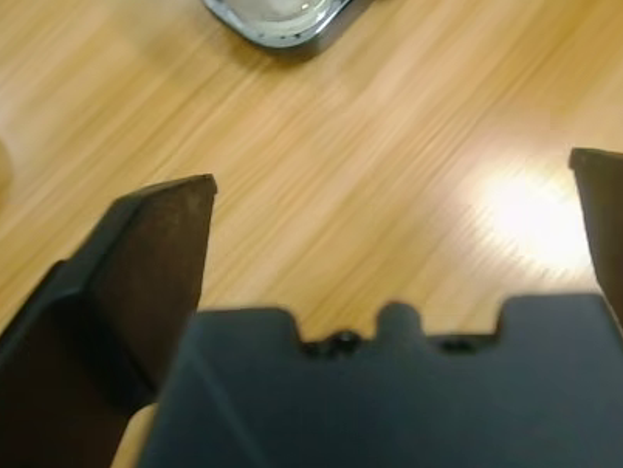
[request] Which one is more in the foreground, the spot at pixel <92, 253> or the spot at pixel <498, 169>? Format: JSON
[reply] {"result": "spot at pixel <92, 253>"}
[request] Compute the depth of the dark drip tray at <287, 25> in camera coordinates. [centimeters] Format: JSON
[reply] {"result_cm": 25.1}
[request] Where along the depth axis is the spot at pixel <448, 196>, counting from the camera? [centimeters] Format: JSON
[reply] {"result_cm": 26.5}
[request] Answer this for the image: the spot at pixel <230, 236> closer to the camera than the spot at pixel <609, 180>? Format: JSON
[reply] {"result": false}
[request] Estimate the camera's range to the spot at pixel <20, 31>. [centimeters] Format: JSON
[reply] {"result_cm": 30.7}
[request] I'm wondering how far the dark drip tray at <287, 25> is from the spot at pixel <609, 180>. [centimeters] Format: JSON
[reply] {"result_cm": 20.3}
[request] Please tell me the depth of the spot at pixel <186, 135> as seen from the camera. [centimeters] Format: JSON
[reply] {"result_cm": 28.7}
